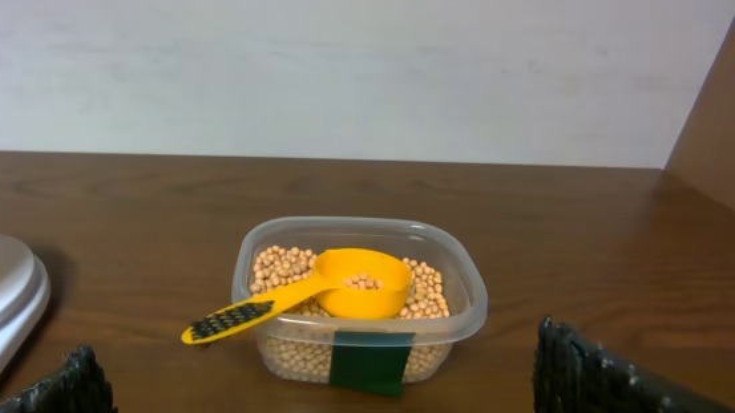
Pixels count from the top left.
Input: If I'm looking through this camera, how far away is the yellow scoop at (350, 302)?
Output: approximately 26.2 centimeters
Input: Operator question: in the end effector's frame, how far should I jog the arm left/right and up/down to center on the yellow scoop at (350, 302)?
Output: right by 2.6 centimeters, down by 8.0 centimeters
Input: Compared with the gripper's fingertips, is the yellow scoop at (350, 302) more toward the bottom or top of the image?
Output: top
